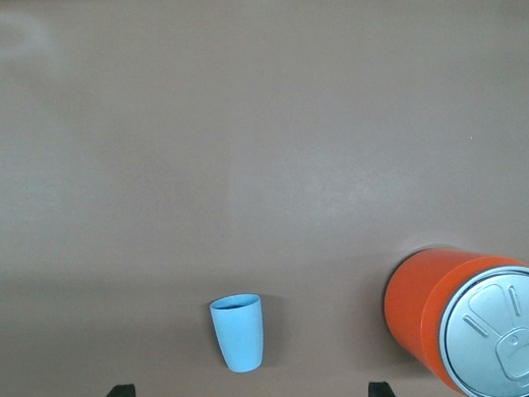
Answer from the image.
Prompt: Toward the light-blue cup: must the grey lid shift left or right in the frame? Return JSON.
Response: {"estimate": "left"}

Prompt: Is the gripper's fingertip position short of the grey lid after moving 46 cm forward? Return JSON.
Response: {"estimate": false}

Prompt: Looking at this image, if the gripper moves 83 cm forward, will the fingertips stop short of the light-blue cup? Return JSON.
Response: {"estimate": false}

